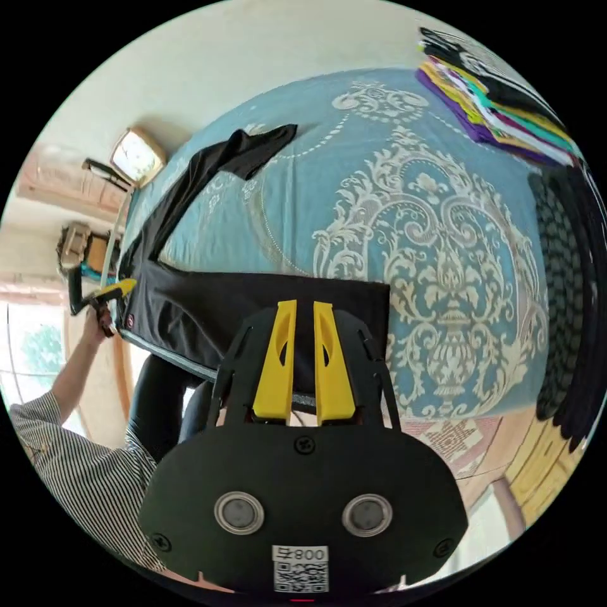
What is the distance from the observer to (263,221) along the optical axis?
308mm

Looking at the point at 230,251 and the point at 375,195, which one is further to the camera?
the point at 230,251

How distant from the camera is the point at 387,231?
0.731 ft

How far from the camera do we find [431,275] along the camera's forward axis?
0.20m

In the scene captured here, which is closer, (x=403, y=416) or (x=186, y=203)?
(x=403, y=416)

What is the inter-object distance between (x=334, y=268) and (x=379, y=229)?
0.295 ft

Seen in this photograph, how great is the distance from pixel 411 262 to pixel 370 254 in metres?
0.06

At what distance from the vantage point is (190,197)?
0.44 meters

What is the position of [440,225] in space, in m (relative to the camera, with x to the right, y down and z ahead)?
(0.200, -0.122, 0.192)

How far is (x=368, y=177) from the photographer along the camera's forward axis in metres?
0.23

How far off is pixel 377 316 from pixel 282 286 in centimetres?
14.8

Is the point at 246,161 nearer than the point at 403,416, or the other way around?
the point at 403,416

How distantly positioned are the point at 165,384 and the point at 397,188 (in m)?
0.73

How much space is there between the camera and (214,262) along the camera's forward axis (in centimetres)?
35.9

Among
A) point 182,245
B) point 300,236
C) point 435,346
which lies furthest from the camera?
point 182,245

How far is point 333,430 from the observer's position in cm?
5.0

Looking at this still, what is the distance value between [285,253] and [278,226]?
0.189 feet

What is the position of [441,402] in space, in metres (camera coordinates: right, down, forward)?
(0.192, 0.125, 0.177)

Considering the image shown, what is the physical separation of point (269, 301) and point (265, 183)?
258 mm

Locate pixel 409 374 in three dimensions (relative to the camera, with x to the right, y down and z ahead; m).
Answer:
(0.142, 0.084, 0.199)

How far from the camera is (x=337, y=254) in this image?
0.25 meters

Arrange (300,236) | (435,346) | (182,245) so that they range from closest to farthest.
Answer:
1. (435,346)
2. (300,236)
3. (182,245)

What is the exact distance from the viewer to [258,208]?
317 mm
